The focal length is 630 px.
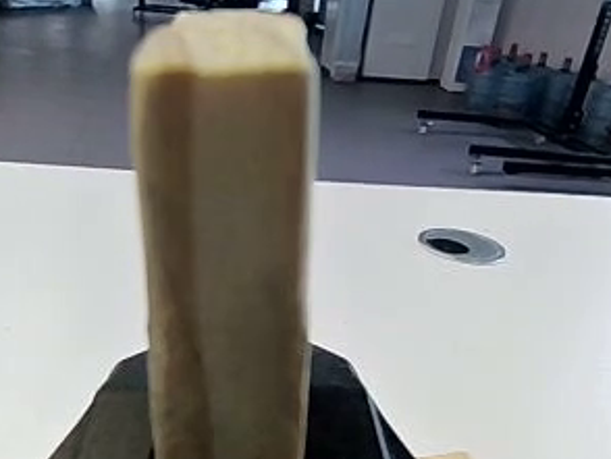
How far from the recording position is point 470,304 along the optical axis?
1.173 feet

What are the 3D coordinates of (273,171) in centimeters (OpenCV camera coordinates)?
(-0.3, -0.5, 5.6)

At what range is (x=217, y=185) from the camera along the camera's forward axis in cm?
5.5

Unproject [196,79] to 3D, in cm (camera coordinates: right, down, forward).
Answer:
(-0.9, -1.2, 5.4)

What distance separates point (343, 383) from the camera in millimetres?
75

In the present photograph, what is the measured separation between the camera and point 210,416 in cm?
5.7

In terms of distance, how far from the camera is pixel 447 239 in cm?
43.6

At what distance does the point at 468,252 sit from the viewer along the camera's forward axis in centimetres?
42.2

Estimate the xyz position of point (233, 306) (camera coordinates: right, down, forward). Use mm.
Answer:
(-7, 7, 57)

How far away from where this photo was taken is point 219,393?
0.186 ft

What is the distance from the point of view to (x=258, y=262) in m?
0.057

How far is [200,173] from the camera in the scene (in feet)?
0.180
